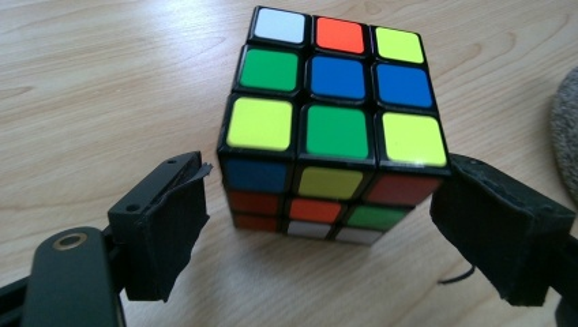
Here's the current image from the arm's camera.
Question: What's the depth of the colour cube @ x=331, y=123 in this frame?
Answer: It's 6.7 cm away.

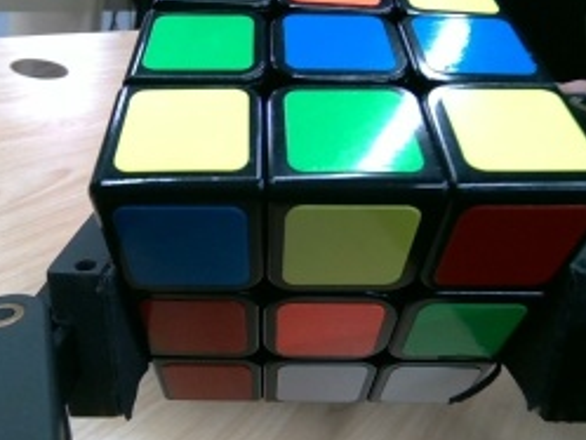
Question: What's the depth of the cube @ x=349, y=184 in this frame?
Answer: It's 6.5 cm away.

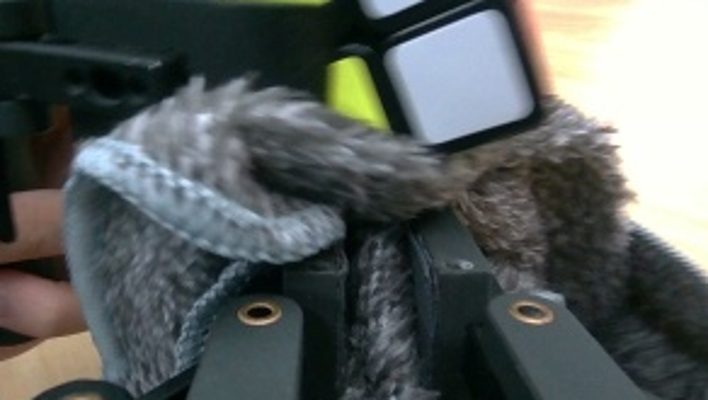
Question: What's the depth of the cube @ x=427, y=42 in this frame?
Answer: It's 6.6 cm away.

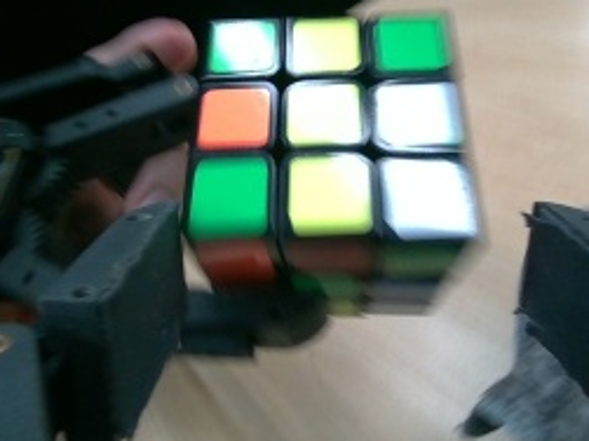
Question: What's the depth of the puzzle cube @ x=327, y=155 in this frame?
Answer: It's 11.4 cm away.

